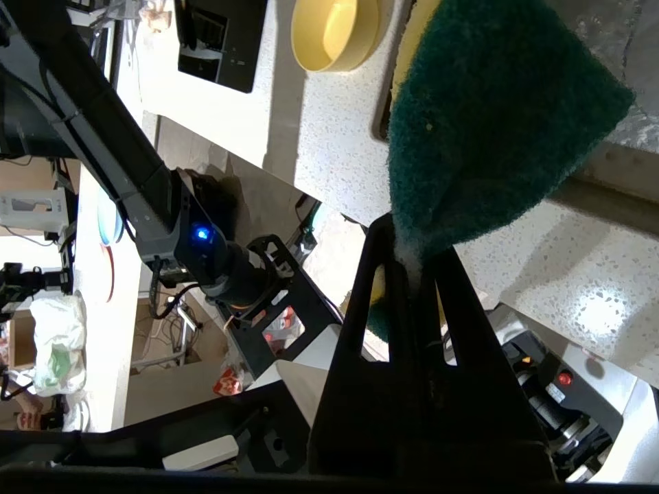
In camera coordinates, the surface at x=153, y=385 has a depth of 77.4in.
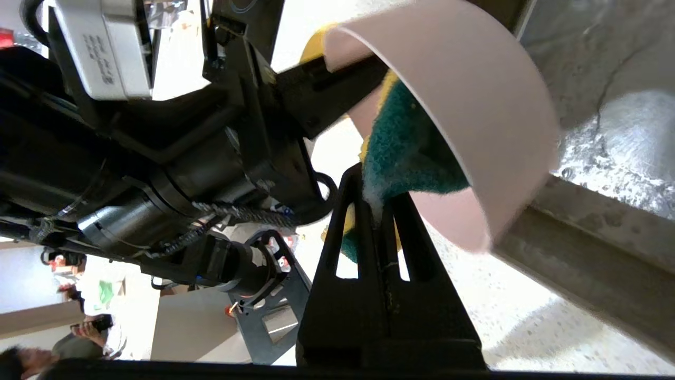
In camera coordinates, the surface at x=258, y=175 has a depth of 6.2in.
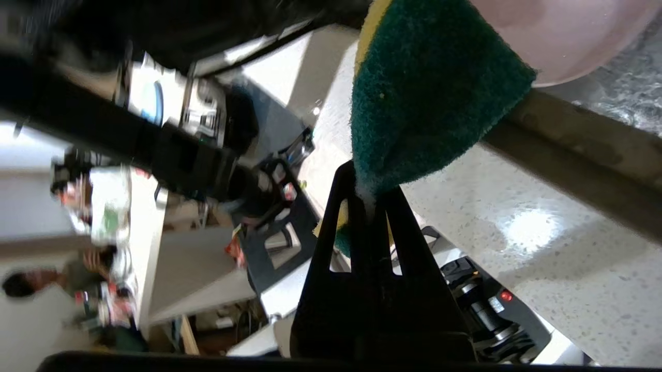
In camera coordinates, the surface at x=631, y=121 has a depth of 15.2in.
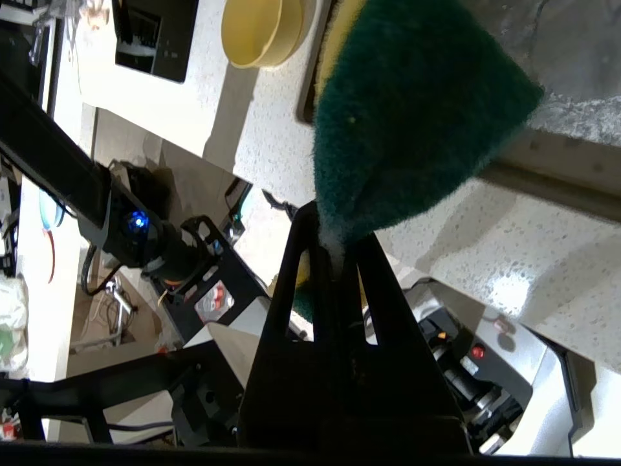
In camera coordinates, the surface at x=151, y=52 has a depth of 32.7in.
